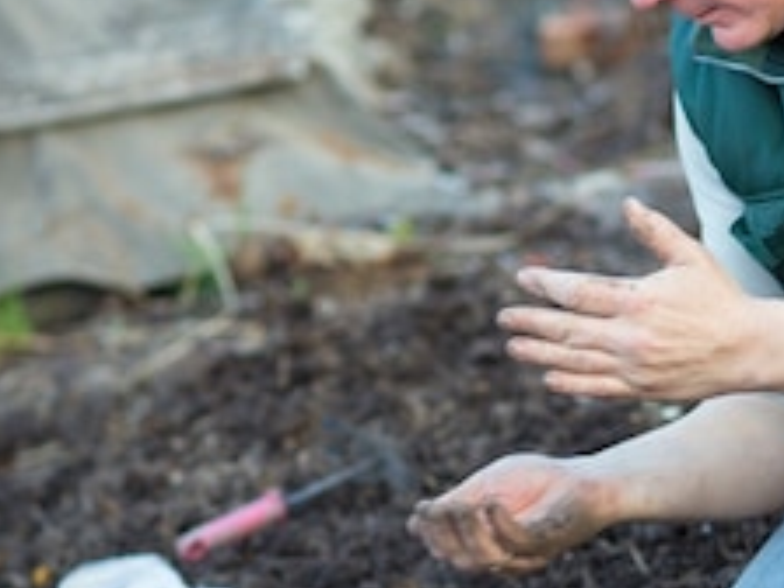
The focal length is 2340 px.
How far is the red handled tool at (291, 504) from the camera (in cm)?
377.9
